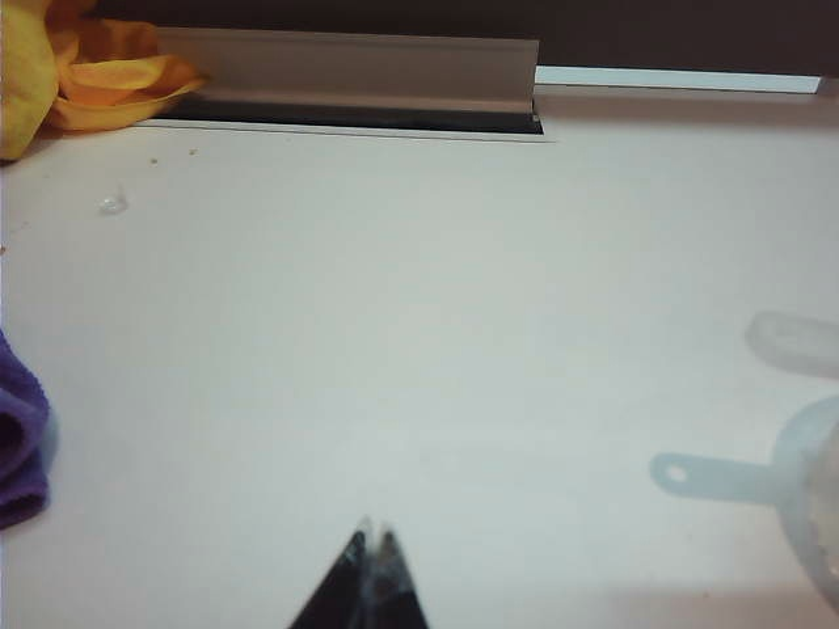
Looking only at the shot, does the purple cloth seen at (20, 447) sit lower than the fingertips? No.
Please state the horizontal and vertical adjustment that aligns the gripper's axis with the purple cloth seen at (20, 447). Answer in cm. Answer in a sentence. Aligning the claw with the purple cloth seen at (20, 447) in gripper coordinates takes 14.7 centimetres to the left and 7.4 centimetres down.
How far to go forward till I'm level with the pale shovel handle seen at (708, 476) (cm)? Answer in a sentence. Ignoring sideways offset, the pale shovel handle seen at (708, 476) is ahead of the fingertips along the approach axis by 12.1 centimetres.
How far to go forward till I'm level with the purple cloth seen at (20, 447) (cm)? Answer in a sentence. Ignoring sideways offset, the purple cloth seen at (20, 447) is ahead of the fingertips along the approach axis by 10.7 centimetres.
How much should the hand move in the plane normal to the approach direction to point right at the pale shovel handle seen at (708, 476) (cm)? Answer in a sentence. To center the pale shovel handle seen at (708, 476) on the tool axis, the gripper moves 12.3 centimetres to the right and 9.8 centimetres down.
